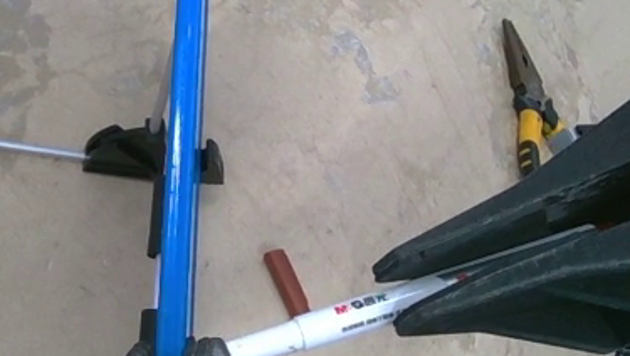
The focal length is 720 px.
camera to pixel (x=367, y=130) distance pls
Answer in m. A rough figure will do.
Pixel (x=367, y=130) sits about 0.47 m away.
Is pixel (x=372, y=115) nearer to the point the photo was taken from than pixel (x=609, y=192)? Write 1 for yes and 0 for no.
0
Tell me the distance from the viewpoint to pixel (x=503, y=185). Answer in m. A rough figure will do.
Estimated at 0.52 m.
